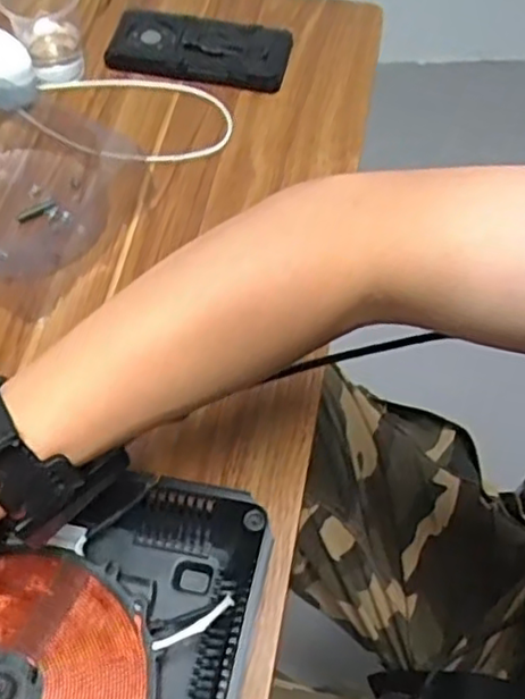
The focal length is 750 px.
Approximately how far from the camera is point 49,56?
0.76m

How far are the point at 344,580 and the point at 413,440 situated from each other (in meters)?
0.13

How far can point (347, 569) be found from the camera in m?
0.60

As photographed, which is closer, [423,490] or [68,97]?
[423,490]

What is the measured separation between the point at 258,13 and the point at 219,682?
2.242 feet

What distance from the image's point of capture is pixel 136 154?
66.5 centimetres

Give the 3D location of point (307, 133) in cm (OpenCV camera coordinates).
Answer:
(4.0, -18.9, 68.1)

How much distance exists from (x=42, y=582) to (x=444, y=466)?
0.36 meters

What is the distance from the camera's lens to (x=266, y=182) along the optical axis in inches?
26.94

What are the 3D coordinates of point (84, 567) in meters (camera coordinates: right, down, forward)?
(-0.101, 0.125, 0.420)

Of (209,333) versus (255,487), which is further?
(255,487)

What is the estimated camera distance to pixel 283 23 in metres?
0.80

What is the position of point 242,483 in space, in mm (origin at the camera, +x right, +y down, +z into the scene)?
(-13, 93, 506)

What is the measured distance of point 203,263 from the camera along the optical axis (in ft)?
1.10

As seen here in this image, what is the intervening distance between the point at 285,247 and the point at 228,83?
45.1 cm

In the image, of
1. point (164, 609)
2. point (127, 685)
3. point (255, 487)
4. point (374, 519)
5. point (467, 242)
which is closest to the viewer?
point (467, 242)

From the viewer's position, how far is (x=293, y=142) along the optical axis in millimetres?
687

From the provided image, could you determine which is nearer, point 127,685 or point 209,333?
point 209,333

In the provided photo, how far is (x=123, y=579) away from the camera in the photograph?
430 millimetres

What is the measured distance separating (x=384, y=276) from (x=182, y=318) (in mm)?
90

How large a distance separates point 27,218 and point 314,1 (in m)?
0.37

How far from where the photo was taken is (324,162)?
685mm

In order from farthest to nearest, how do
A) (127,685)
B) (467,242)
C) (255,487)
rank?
(255,487)
(127,685)
(467,242)
